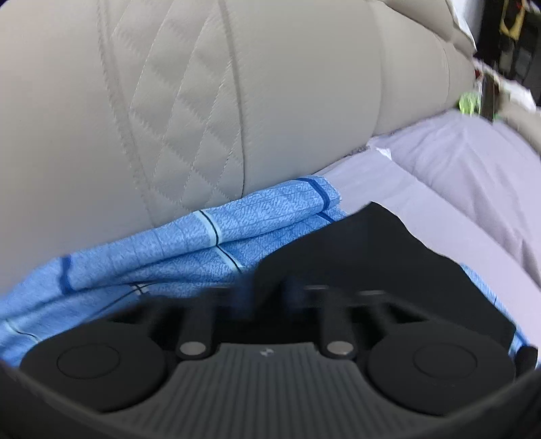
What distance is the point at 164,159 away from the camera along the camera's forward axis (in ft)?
0.477

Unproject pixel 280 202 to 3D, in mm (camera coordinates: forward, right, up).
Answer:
(185, 10, 9)

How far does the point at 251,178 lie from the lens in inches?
7.65

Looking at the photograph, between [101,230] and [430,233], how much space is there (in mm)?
291

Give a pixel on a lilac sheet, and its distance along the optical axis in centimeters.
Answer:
(456, 176), 32.5 centimeters

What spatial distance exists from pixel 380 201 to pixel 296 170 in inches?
3.83

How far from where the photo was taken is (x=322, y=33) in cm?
19.6

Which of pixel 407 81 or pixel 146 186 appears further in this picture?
pixel 407 81

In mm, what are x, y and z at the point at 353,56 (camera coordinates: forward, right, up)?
(242, 101, 185)

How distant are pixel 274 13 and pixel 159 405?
231mm

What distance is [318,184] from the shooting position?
0.210 m

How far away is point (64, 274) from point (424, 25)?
73.0 centimetres

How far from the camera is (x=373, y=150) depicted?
330 millimetres

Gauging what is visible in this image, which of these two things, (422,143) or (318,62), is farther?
(422,143)

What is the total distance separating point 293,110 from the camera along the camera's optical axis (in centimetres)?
20.0

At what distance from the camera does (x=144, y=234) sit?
0.138 meters

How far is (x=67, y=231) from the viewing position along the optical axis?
12.0 cm

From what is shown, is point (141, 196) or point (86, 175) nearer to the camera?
point (86, 175)
